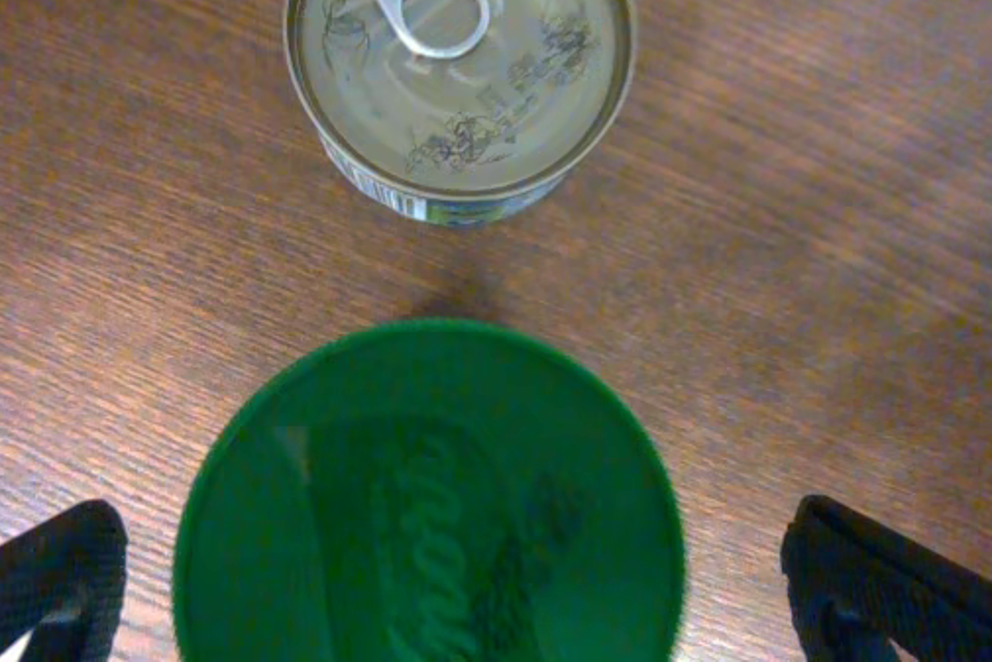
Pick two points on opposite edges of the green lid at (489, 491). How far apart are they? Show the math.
Physical size ≈ 6.2 cm
Edges: (193, 491), (670, 491)
Size in pixels = 670 - 193 = 477 px
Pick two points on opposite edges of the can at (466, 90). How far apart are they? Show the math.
Physical size ≈ 7.2 cm
Edges: (297, 90), (627, 90)
Size in pixels = 627 - 297 = 330 px
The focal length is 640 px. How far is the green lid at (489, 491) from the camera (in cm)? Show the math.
Distance from the camera = focal length · physical size / size in pixels = 640 · 6.2 / 477 = 8.3 cm
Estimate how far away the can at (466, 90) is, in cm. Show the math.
Distance from the camera = focal length · physical size / size in pixels = 640 · 7.2 / 330 = 14.0 cm
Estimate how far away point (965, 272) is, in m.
0.181
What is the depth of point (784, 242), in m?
0.178
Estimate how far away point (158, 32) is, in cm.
16.8
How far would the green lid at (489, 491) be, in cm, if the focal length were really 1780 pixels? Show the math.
Distance from the camera = focal length · physical size / size in pixels = 1780 · 6.2 / 477 = 23.1 cm
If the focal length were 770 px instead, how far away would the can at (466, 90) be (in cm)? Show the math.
Distance from the camera = focal length · physical size / size in pixels = 770 · 7.2 / 330 = 16.8 cm
